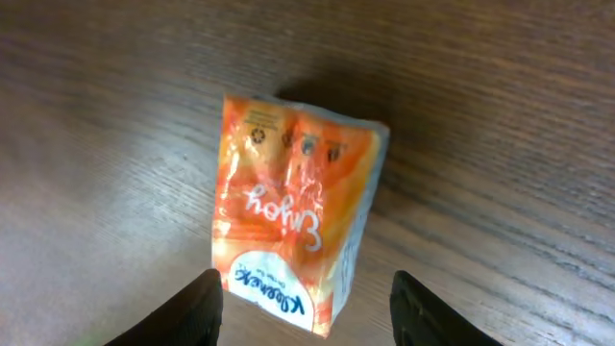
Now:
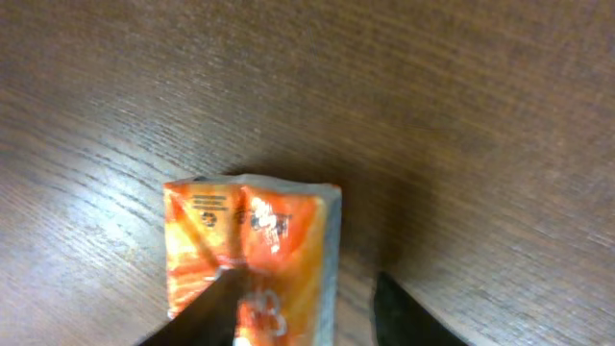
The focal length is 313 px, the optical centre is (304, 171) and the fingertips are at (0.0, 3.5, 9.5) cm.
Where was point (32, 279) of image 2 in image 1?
[112, 214]
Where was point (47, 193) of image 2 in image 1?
[113, 135]
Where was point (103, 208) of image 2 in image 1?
[160, 139]
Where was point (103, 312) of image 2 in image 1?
[174, 234]
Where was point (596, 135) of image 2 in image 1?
out of view
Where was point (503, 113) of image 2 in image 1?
out of view
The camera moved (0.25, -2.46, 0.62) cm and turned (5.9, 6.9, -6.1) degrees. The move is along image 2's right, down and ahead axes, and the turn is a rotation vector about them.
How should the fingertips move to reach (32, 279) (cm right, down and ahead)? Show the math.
In image 1: (112, 214)
Lens distortion: small
With the camera's turn undone = (112, 214) rotated by (-5.9, -6.9, 6.1) degrees = (46, 228)
Parallax in y = 228 − 279 = -51 px
Pixels from centre = 228 − 171 = 57 px
Depth = (focal length × move down − pixels from centre × move ahead) ÷ parallax = (313 × (-2.46) − 57 × 0.62) ÷ (-51) = (-769.98 − 35.34) ÷ (-51) = -805.32 ÷ (-51) = 15.8 cm
Right of the camera ≈ -13.9 cm
Down from the camera ≈ 5.5 cm
Offset = (right, down, depth) − fingertips = (-13.9, 5.5, 15.8) − (0.0, 3.5, 9.5) = (-13.9, 2.0, 6.3) cm
Would closing now pinch that exact spot? no
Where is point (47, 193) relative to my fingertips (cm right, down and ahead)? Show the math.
In image 1: (113, 135)
Lens distortion: small
With the camera's turn undone = (113, 135) rotated by (-5.9, -6.9, 6.1) degrees = (63, 142)
Parallax in y = 142 − 193 = -51 px
Pixels from centre = 142 − 171 = -29 px
Depth = (focal length × move down − pixels from centre × move ahead) ÷ parallax = (313 × (-2.46) − (-29) × 0.62) ÷ (-51) = (-769.98 − (-17.98)) ÷ (-51) = -752 ÷ (-51) = 14.7 cm
Right of the camera = (x − centre x) × depth ÷ focal length = (47 − 304) × 14.7 ÷ 313 = -12.1 cm
Down from the camera = (y − centre y) × depth ÷ focal length = (193 − 171) × 14.7 ÷ 313 = 1.0 cm
Offset = (right, down, depth) − fingertips = (-12.1, 1.0, 14.7) − (0.0, 3.5, 9.5) = (-12.1, -2.5, 5.2) cm
Would closing now pinch that exact spot? no
